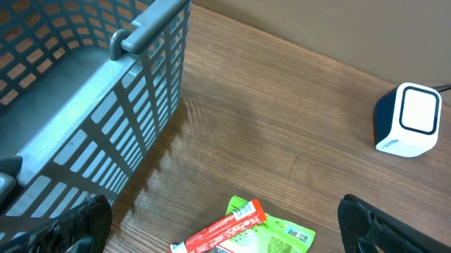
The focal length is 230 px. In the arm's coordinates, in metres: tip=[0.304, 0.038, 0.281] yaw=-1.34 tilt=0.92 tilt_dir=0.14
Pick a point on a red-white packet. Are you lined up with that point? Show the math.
Red-white packet: pixel (248, 216)
Where the gripper would land if lowered straight down: (201, 230)
Gap right in the picture ≈ 0.067 m
Gap up in the picture ≈ 0.019 m
Picture right, in the arm's axes = (cos(yaw), sin(yaw)) = (cos(-1.34), sin(-1.34)) = (0.229, -0.973)
Picture up, in the arm's axes = (-sin(yaw), cos(yaw)) = (0.973, 0.229)
Move = gap right · picture right + gap up · picture up = 0.067 · (0.229, -0.973) + 0.019 · (0.973, 0.229) = (0.034, -0.061) m
New position = tip + move = (0.304, 0.038) + (0.034, -0.061) = (0.338, -0.023) m
Distance to move = √(0.034² + (-0.061)²) = 0.070 m
Lined up (within 0.02 m)? 0.070 ≥ 0.02, so no
